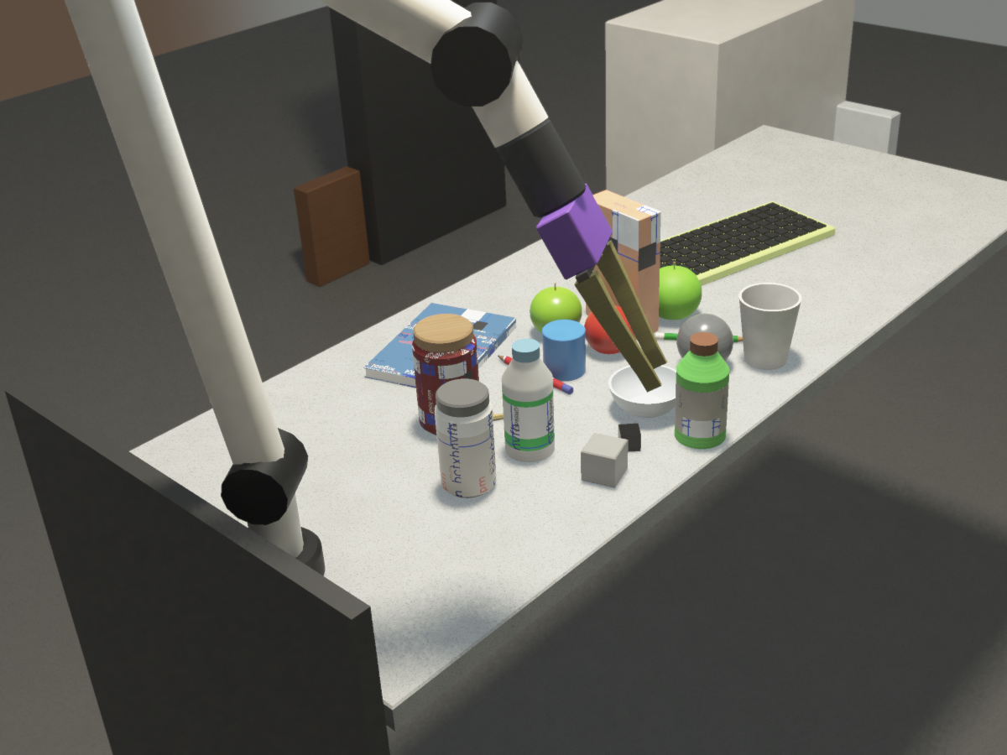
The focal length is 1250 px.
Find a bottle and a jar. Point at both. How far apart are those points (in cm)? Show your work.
Bottle: at (701, 394), depth ≈ 134.7 cm
Jar: at (465, 438), depth ≈ 127.9 cm
Offset across the image ≈ 25.8 cm
Depth offset = 134.7 - 127.9 = 6.8 cm
Total distance = √(offset across the image² + depth offset²) = √(25.8² + 6.8²) = 26.7 cm
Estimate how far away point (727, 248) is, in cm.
177.9
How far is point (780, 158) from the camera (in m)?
2.107
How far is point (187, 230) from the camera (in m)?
1.021
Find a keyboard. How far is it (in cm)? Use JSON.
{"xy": [742, 241], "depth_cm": 180.2}
